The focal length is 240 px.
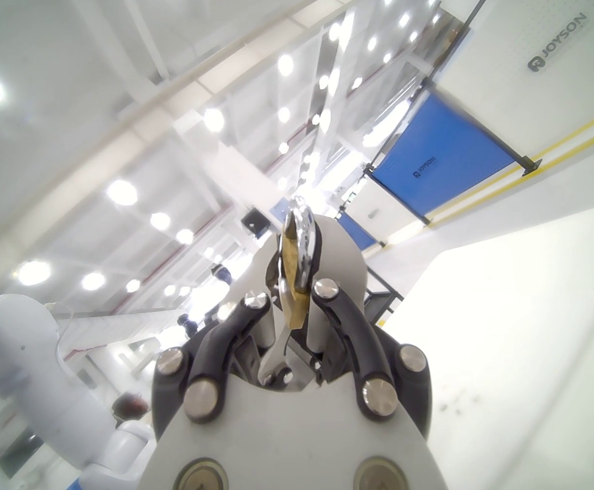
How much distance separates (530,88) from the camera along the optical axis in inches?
55.13

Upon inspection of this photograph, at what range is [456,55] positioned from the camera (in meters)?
1.553

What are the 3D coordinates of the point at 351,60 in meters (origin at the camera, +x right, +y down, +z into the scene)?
(0.932, -3.172, 3.817)

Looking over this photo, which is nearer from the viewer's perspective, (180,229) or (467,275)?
(467,275)

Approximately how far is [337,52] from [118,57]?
3133 mm

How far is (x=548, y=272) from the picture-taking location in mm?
308

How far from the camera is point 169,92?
250.6cm

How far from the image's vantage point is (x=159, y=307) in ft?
19.167

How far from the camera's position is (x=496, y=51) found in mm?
1371

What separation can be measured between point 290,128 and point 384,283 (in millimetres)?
4180

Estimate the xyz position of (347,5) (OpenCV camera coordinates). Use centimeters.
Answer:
(66.0, -316.3, 282.7)

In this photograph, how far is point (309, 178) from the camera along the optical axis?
18.899ft

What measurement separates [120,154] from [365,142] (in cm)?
477.7

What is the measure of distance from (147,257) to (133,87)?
3045mm

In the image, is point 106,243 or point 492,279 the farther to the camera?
point 106,243

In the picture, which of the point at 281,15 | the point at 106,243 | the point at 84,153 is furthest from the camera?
the point at 106,243

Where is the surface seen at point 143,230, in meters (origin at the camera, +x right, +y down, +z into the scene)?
(-2.588, -0.253, 3.910)

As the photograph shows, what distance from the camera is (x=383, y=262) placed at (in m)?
3.488

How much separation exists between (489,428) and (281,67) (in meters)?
4.209

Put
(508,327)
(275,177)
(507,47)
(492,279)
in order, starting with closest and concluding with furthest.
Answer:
(508,327), (492,279), (507,47), (275,177)

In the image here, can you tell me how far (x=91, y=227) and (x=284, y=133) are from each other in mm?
3517

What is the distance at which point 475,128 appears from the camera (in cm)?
186.1

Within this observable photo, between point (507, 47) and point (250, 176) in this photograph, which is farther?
point (250, 176)
